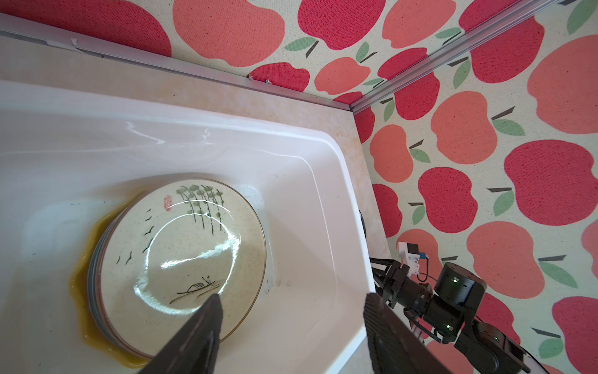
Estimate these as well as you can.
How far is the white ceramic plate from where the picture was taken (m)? 0.246 metres
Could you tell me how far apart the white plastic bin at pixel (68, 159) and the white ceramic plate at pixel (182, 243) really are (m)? 0.130 metres
